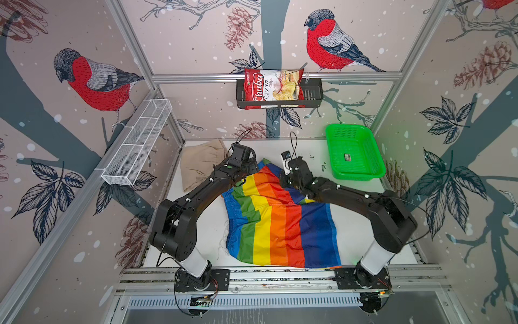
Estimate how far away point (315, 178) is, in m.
0.70
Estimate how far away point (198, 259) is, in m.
0.60
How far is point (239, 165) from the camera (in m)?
0.69
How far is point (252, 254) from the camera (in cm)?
78.5
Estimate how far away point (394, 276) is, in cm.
76.1
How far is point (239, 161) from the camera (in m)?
0.69
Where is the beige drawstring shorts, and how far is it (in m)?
(203, 156), 1.113 m
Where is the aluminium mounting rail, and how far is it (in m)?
(309, 280), 0.756 m
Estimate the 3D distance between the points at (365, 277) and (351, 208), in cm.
28.5
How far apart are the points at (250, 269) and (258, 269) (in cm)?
3.3
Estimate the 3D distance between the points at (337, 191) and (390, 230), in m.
0.17
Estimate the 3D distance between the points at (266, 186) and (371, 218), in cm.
55.5
